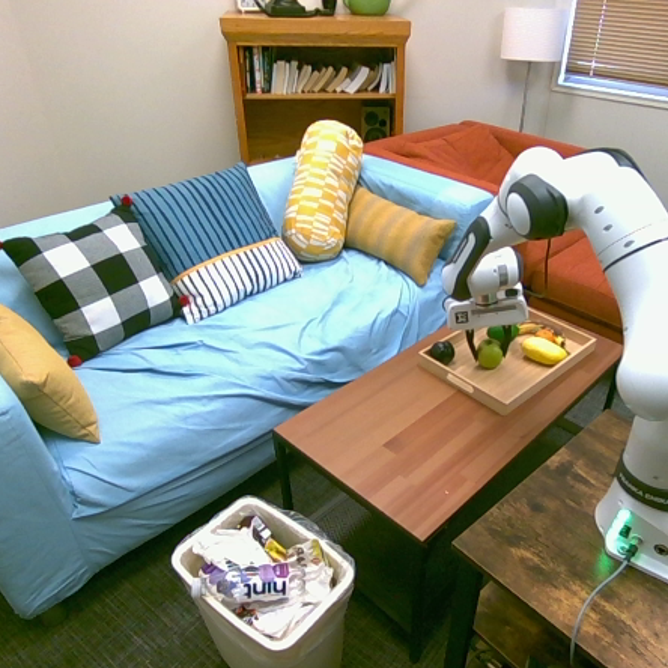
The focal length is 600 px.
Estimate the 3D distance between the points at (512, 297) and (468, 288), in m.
0.20
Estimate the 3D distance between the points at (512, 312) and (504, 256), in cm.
20.0
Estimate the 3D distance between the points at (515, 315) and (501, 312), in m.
0.03
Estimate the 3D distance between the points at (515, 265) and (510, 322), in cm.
21.1
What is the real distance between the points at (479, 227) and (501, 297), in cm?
29.9
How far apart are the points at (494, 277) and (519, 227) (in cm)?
19.6
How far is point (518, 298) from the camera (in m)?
1.44
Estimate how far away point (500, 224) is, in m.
1.13
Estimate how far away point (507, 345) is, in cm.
151.6
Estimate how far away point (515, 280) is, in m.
1.32
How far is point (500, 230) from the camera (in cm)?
113.1
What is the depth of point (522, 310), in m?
1.46
